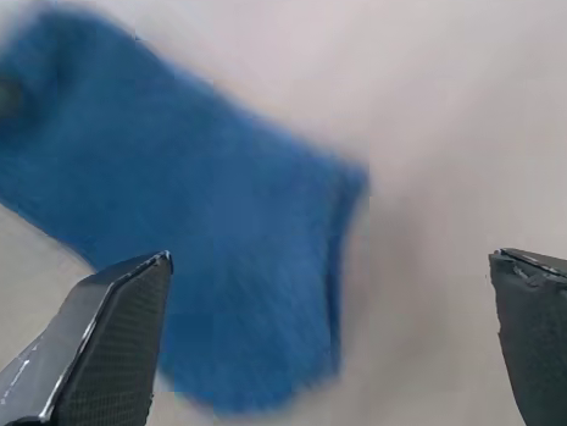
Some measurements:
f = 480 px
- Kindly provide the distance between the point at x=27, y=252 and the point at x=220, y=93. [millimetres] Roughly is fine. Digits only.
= 102
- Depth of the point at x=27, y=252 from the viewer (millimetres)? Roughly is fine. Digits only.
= 194
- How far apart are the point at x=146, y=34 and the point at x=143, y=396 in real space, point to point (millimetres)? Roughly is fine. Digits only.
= 178
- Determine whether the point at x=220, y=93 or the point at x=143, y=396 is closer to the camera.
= point at x=143, y=396
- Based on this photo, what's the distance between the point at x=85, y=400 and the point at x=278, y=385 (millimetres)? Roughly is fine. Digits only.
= 97
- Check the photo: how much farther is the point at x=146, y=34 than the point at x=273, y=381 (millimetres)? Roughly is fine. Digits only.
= 64
